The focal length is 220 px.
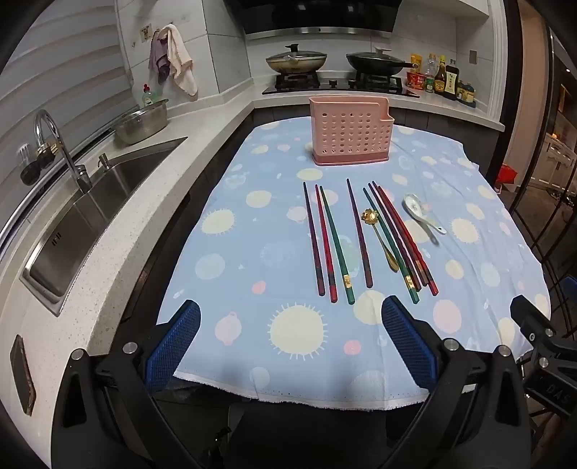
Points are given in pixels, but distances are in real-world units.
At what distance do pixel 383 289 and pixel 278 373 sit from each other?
0.16m

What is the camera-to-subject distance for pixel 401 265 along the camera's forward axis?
0.911 feet

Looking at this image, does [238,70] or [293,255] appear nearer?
[293,255]

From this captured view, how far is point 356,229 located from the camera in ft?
1.10

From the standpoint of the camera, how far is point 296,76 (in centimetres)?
93.3

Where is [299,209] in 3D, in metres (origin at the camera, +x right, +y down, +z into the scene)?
(0.018, -0.042, 0.379)

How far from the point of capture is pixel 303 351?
21.8cm

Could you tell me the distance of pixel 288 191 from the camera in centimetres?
41.6

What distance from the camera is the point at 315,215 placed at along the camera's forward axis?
0.36 meters

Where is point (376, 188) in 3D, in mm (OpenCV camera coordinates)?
(169, -87, 399)

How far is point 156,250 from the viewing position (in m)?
0.33

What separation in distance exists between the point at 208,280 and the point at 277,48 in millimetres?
1443

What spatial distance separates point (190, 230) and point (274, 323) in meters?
0.27

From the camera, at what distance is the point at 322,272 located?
0.29 meters

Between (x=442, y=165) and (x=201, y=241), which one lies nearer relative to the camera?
(x=201, y=241)

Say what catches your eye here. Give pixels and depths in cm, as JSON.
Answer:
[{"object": "single purple chopstick", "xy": [360, 235], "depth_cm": 32.4}, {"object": "pink perforated holder", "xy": [352, 132], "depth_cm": 42.0}, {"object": "bench", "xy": [119, 260], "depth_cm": 25.1}, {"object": "spotted blue cloth", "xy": [289, 325], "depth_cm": 24.2}, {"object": "small gold flower-bowled spoon", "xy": [379, 238], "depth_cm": 31.8}, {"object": "white ceramic soup spoon", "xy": [413, 205], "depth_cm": 35.2}]

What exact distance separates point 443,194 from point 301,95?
696 mm

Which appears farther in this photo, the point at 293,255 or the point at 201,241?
the point at 201,241
